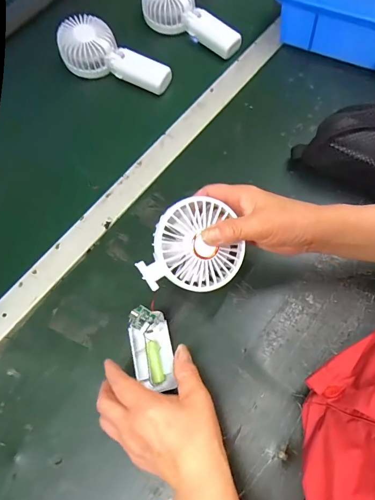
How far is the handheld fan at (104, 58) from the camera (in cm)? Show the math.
Opposite edges: (61, 22), (163, 93)
True size ≈ 20.0 cm
Size in the image = √((163 − 61)² + (93 − 22)²) = 124 px
Focal length ≈ 330 px
Distance = focal length × true size / size in the image = 330 × 20.0 / 124 = 53.2 cm
